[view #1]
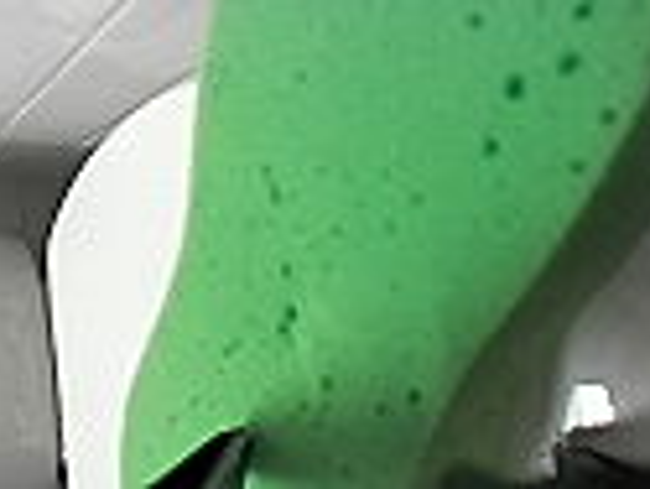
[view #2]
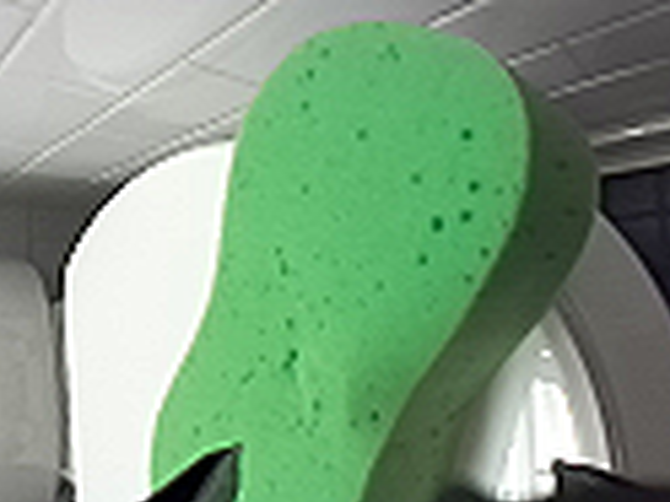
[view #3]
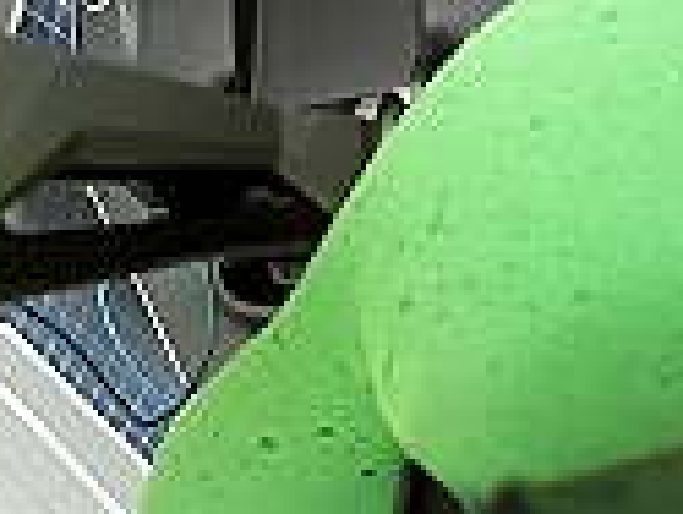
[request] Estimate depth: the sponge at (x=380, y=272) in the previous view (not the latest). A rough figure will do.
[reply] 14 centimeters.
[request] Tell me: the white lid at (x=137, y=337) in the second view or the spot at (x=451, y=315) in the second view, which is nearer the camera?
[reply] The spot at (x=451, y=315) in the second view.
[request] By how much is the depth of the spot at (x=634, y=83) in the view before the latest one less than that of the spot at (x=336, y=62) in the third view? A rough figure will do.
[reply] 10 centimeters.
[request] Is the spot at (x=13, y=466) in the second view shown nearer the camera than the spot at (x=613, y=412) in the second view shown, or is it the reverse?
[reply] The spot at (x=613, y=412) in the second view shown.
